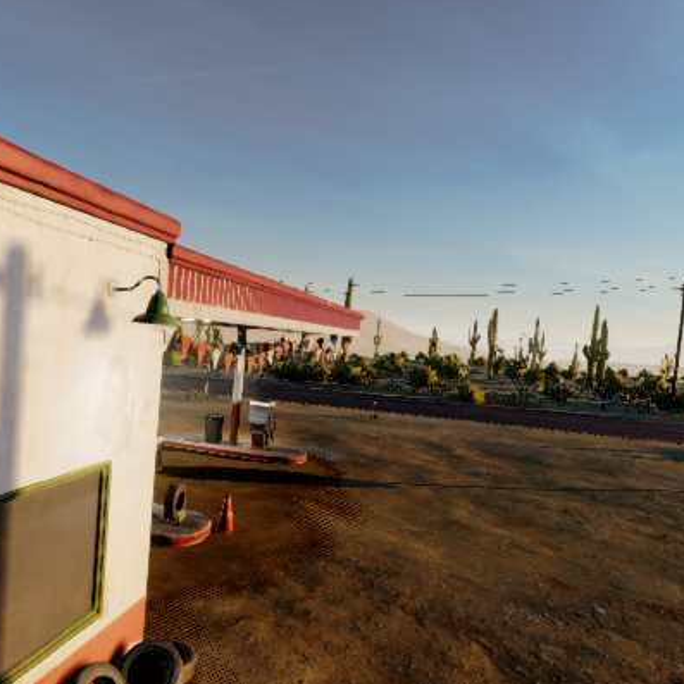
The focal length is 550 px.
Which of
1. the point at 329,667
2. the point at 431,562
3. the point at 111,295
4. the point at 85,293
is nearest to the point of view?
the point at 85,293

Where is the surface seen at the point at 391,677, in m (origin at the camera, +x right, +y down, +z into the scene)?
(0.56, 3.95, 6.42)

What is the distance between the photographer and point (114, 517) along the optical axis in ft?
17.4

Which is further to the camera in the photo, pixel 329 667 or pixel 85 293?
pixel 329 667

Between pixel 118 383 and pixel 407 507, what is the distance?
9.68m

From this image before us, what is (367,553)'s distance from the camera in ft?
33.2

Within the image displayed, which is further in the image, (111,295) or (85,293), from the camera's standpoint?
(111,295)

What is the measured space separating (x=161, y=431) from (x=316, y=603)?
1206cm

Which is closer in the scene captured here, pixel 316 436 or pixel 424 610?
pixel 424 610

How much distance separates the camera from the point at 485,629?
785cm

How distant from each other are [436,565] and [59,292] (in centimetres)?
820

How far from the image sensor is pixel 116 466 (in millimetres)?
5264

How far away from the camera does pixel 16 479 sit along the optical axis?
3944mm

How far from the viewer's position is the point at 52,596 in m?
4.52

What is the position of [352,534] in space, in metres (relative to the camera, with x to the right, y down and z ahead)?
(0.17, 3.89, 11.00)

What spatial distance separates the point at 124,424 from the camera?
17.6 feet

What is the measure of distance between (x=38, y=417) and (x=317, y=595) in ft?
18.3

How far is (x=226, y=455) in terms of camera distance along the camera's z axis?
16699mm

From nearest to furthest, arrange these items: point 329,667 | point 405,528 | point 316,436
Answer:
point 329,667
point 405,528
point 316,436

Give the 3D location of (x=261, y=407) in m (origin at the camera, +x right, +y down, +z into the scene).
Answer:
(-2.59, 2.08, 17.00)

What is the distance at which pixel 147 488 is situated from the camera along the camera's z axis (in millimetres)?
5892

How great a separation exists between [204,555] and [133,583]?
3535 millimetres

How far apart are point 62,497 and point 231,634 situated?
3.43m
